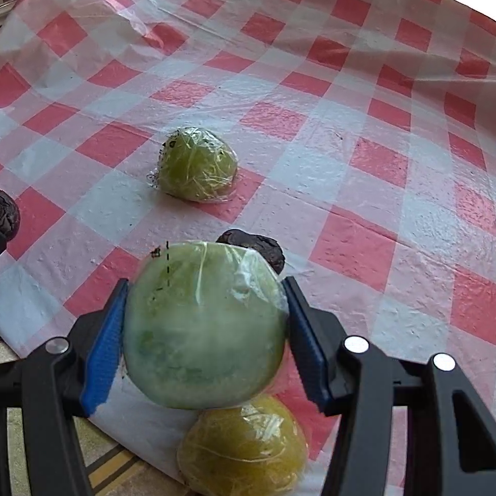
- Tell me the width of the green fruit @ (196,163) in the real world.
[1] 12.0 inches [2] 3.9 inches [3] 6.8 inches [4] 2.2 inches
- 4
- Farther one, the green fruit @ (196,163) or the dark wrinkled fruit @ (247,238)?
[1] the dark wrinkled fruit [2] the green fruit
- 2
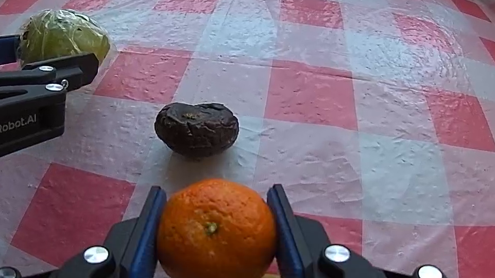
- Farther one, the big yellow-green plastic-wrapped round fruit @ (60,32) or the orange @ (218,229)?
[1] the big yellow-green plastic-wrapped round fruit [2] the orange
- 1
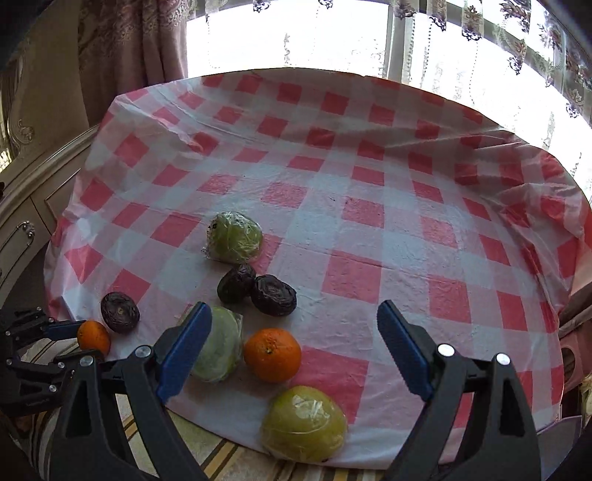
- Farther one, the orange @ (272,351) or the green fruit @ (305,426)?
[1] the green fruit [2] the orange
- 2
